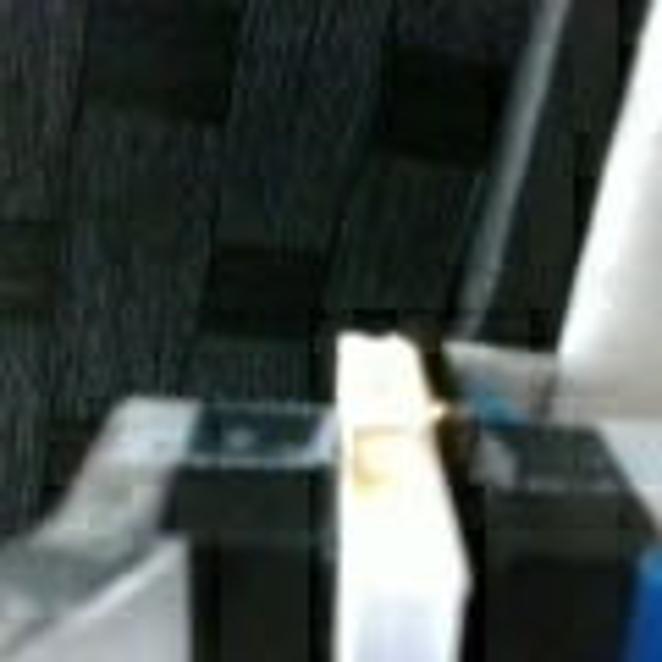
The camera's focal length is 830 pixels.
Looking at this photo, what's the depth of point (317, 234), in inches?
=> 9.2 inches
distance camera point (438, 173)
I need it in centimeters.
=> 23.3 centimeters
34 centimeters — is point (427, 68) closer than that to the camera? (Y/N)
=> Y
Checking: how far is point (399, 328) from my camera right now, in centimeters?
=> 25.4 centimeters
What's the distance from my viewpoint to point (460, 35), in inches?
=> 8.5 inches
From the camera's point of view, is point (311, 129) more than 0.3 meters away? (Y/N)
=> N
